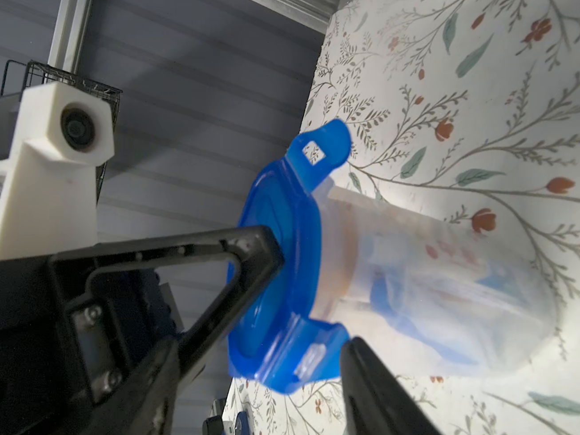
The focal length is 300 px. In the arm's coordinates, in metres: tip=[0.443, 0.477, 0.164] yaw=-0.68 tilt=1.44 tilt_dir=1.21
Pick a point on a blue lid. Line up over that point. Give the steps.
Blue lid: pixel (284, 348)
Going straight down, the gripper lands at: (309, 360)
Offset right in the picture ≈ 0.004 m
Offset up in the picture ≈ 0.001 m
Picture right, in the arm's axes = (cos(yaw), sin(yaw)) = (cos(-0.68), sin(-0.68)) = (0.778, -0.629)
Picture up, in the arm's axes = (-sin(yaw), cos(yaw)) = (0.629, 0.778)
Move = offset right · picture right + offset up · picture up = 0.004 · (0.778, -0.629) + 0.001 · (0.629, 0.778) = (0.004, -0.002) m
Goal = tip + move = (0.443, 0.477) + (0.004, -0.002) = (0.447, 0.475) m
Length of the move = √(0.004² + (-0.002)²) = 0.004 m
Lined up already (within 0.02 m)? 0.004 < 0.02, so yes
